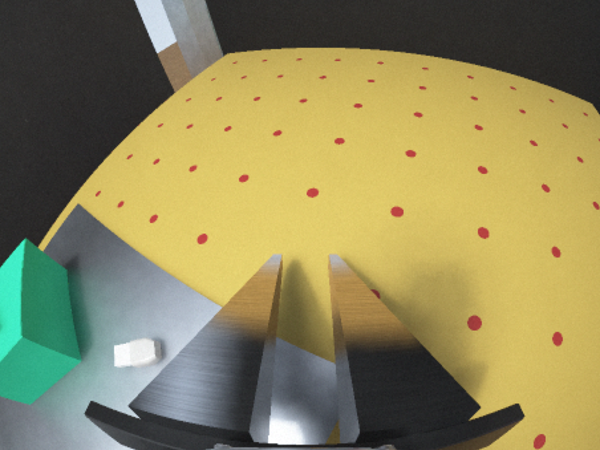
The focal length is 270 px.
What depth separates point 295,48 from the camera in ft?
1.239

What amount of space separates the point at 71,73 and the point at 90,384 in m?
0.547

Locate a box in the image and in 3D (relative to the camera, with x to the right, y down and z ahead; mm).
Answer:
[35,324], at (-173, 67, 110)

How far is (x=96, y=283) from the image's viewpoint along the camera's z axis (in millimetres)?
173

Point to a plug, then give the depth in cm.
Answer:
(137, 353), 12.6 cm

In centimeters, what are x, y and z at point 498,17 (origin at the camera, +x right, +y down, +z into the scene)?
(24.9, -25.8, 20.5)

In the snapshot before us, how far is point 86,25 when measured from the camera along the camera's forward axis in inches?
12.59

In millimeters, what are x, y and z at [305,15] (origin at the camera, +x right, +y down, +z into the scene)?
(7, -312, 322)

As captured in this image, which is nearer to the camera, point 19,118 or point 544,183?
point 544,183

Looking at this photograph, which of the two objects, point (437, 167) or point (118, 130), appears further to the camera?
point (118, 130)

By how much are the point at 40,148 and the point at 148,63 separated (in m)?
0.317

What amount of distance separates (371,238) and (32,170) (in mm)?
584

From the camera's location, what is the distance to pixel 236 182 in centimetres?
20.9

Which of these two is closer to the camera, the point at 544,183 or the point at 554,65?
the point at 544,183

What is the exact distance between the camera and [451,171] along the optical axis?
0.177 metres

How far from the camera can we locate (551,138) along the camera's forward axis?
17.8 cm

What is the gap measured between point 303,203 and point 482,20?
336 millimetres

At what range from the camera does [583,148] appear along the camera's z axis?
0.163m

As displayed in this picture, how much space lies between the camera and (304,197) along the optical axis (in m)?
0.187
